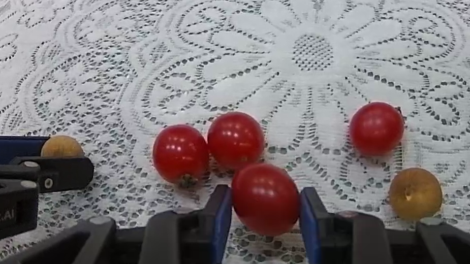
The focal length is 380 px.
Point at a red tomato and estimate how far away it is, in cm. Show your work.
Position in the image: (265, 193)
Edge pixels: (265, 163), (265, 235)
Size in pixels = 235 - 163 = 72 px
Physical size ≈ 2.9 cm
Distance from the camera = focal length × physical size / size in pixels = 380 × 2.9 / 72 = 15.3 cm
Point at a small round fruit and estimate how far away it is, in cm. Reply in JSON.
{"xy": [414, 193], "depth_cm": 16.6}
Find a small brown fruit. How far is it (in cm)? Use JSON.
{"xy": [59, 145], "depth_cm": 19.1}
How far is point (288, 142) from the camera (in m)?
0.215
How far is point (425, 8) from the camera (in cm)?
28.8
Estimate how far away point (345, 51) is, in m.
0.258
